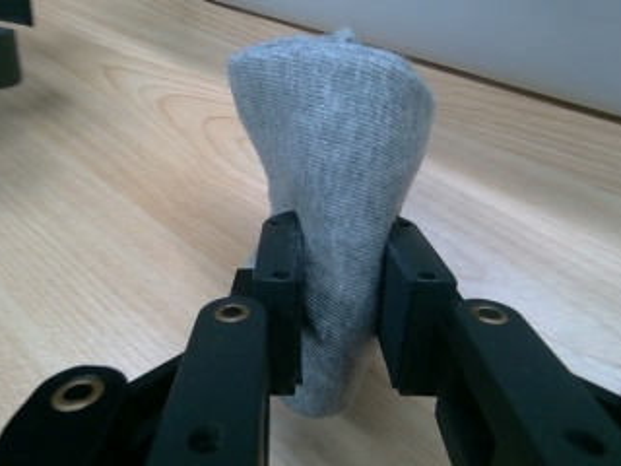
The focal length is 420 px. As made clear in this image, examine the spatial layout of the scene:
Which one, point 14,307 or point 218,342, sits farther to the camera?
point 14,307

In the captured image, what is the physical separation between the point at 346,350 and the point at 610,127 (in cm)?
12.7

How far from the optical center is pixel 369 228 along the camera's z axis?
0.084m

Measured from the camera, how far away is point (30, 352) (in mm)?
137

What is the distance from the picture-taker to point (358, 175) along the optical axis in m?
0.079

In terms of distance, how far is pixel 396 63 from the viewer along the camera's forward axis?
75mm

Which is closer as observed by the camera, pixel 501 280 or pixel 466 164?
pixel 501 280

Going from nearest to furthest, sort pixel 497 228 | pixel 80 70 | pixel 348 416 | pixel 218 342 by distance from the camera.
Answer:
pixel 218 342 → pixel 348 416 → pixel 497 228 → pixel 80 70

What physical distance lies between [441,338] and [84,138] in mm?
178

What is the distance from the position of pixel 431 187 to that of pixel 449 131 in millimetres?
26

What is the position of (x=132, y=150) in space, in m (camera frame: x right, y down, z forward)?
(-0.076, -0.035, 0.177)

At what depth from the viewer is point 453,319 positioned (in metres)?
0.071

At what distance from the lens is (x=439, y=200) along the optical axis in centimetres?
14.2

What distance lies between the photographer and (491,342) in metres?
0.062

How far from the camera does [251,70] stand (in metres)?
0.081

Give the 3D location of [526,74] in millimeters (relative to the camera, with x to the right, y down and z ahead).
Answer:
(76, -56, 149)

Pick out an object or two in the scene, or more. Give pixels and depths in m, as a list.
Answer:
- grey sock (336, 166): 0.078 m

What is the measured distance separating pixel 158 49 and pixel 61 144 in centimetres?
6.9
